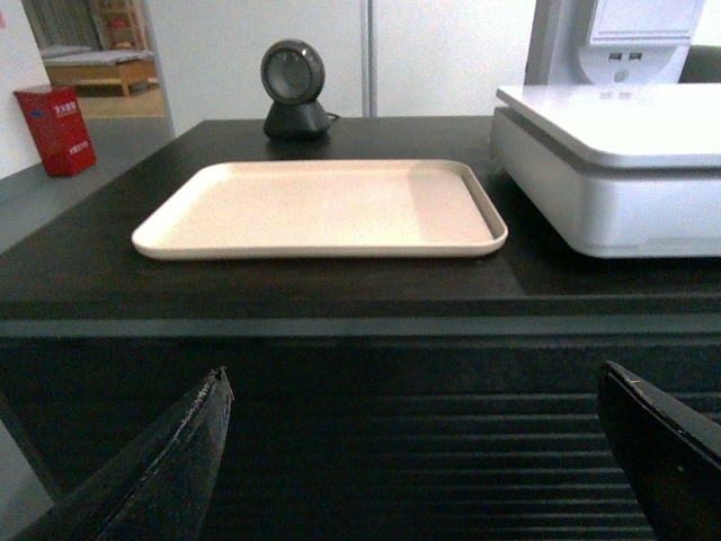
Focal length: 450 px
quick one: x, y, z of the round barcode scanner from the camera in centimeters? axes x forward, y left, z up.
(64.7, 11.3, 30.7)
